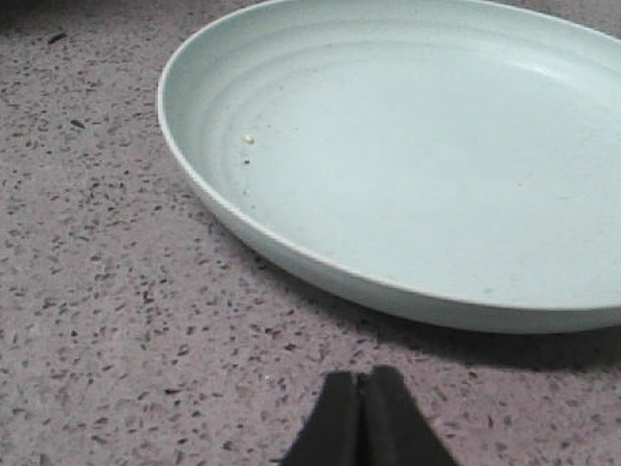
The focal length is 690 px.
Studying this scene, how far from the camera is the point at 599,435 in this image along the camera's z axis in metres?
0.16

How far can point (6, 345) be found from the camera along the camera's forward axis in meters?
0.18

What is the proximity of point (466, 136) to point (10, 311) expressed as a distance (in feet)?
0.55

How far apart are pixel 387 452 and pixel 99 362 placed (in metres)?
0.11

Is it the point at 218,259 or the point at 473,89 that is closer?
the point at 218,259

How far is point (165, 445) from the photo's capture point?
0.510 ft

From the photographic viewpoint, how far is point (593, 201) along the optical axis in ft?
0.76

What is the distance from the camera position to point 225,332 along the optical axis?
182mm

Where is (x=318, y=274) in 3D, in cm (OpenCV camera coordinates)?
(0.2, 1.0, 17.2)

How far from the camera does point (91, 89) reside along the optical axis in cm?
27.9

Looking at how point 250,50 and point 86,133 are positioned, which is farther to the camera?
point 250,50

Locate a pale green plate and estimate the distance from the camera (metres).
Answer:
[465, 150], 0.255 metres

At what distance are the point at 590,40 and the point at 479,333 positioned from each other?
0.17m

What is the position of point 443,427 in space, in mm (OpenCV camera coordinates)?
(32, 46, 162)

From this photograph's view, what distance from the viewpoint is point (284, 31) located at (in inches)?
11.38

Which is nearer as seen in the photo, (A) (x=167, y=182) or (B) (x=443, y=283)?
(B) (x=443, y=283)

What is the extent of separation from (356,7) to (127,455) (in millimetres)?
218

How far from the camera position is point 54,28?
320 millimetres
